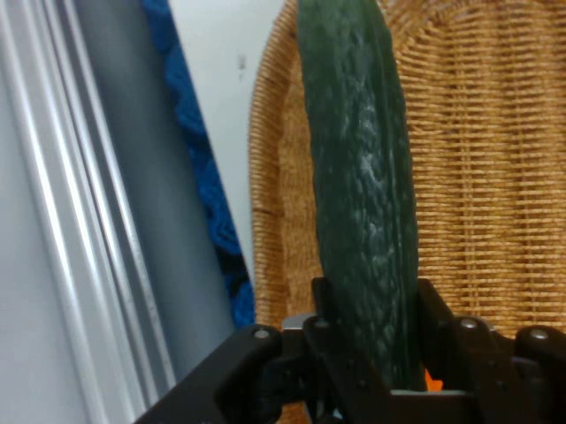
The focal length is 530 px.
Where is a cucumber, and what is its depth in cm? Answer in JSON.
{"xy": [364, 192], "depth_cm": 15.3}
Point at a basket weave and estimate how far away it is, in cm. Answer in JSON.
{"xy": [482, 64], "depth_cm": 31.0}
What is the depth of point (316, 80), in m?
0.159
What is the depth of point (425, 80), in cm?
32.0
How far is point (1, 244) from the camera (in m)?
0.475
